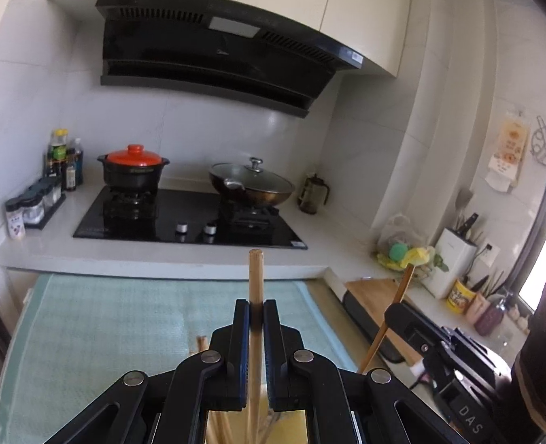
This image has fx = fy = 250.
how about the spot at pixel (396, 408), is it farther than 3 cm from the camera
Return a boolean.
True
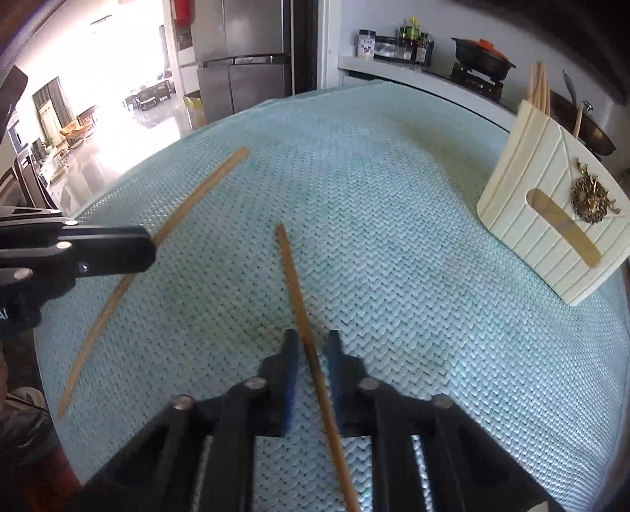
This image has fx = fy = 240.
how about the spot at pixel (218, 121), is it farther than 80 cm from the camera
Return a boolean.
False
